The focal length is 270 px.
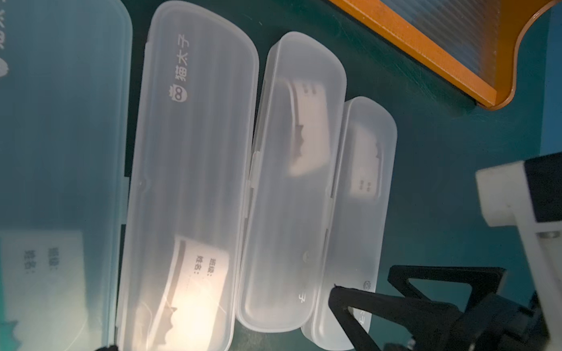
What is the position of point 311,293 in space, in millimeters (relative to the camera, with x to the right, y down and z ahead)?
(23, 90, 219)

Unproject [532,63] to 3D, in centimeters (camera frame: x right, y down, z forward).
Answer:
(44.9, -18.8, 55.0)

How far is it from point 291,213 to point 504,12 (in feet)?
1.369

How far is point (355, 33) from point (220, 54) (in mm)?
156

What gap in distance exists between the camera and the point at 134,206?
14.5 cm

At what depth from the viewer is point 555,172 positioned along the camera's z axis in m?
0.134

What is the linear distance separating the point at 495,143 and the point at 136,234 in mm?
520

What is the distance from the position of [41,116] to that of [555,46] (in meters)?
0.817

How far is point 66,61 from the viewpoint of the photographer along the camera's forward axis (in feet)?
0.412

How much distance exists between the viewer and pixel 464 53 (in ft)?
1.207

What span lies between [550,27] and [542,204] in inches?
26.35

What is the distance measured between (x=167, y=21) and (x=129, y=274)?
13.8cm

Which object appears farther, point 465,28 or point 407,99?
point 465,28

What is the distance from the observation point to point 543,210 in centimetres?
13.6

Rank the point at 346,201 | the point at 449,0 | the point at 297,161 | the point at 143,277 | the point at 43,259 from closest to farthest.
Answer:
the point at 43,259 < the point at 143,277 < the point at 297,161 < the point at 346,201 < the point at 449,0

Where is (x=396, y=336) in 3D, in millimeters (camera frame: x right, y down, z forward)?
(126, 167, 306)

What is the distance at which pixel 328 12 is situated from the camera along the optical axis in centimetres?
25.1

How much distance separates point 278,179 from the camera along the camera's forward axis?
0.204 metres

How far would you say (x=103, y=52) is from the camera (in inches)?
5.35

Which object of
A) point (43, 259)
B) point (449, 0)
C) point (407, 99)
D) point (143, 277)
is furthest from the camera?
point (449, 0)

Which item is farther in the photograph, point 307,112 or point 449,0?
point 449,0

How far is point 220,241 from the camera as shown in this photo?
0.570 ft

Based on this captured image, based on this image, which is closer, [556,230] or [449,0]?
[556,230]
